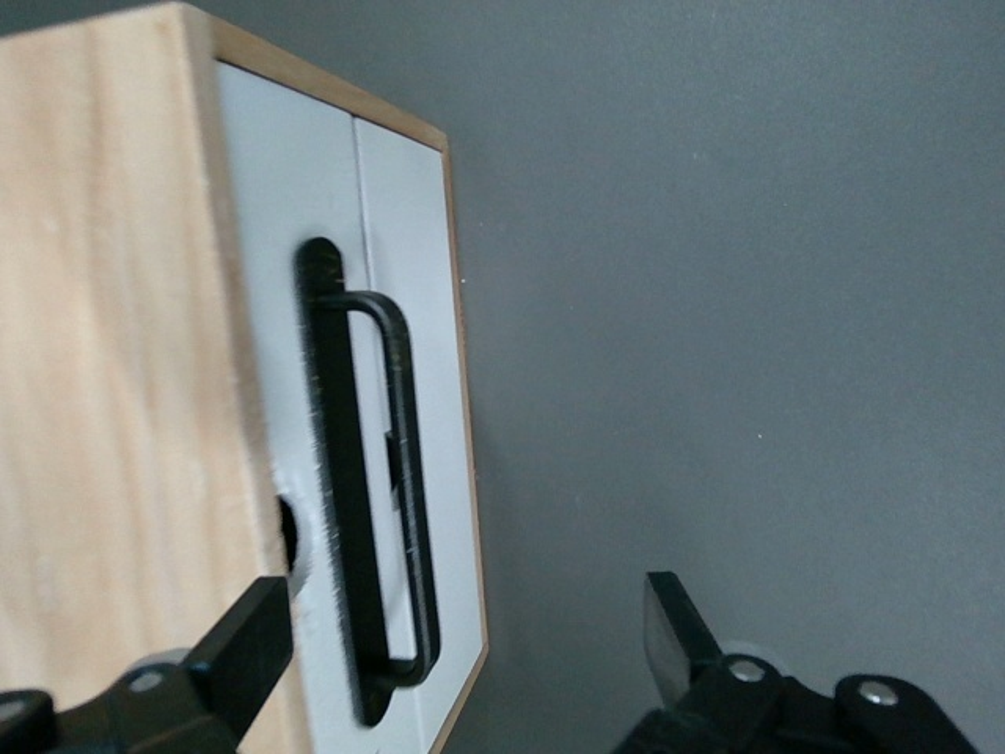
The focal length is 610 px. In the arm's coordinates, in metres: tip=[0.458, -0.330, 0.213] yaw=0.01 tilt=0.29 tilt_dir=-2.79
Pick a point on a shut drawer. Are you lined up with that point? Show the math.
Shut drawer: pixel (306, 314)
Going straight down, the gripper lands at: (588, 418)
Offset right in the picture ≈ -0.077 m
Offset up in the picture ≈ 0.077 m
Picture right, in the arm's axes = (cos(yaw), sin(yaw)) = (cos(0.01), sin(0.01)) = (1.000, 0.010)
Picture up, in the arm's axes = (-sin(yaw), cos(yaw)) = (-0.010, 1.000)
Move = offset right × picture right + offset up × picture up = -0.077 × (1.000, 0.010) + 0.077 × (-0.010, 1.000) = (-0.078, 0.076) m
New position = tip + move = (0.458, -0.330) + (-0.078, 0.076) = (0.380, -0.254) m
Distance to move = √((-0.078)² + 0.076²) = 0.109 m
Lined up (within 0.02 m)? 0.109 ≥ 0.02, so no
